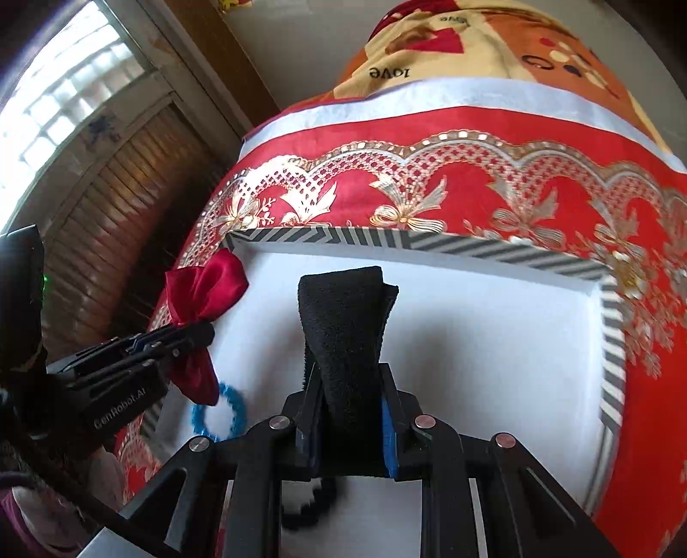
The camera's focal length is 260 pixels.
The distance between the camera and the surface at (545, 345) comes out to 5.3 in.
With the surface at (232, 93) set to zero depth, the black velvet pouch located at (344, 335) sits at -13.3 in.
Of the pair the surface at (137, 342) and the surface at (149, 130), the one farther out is the surface at (149, 130).
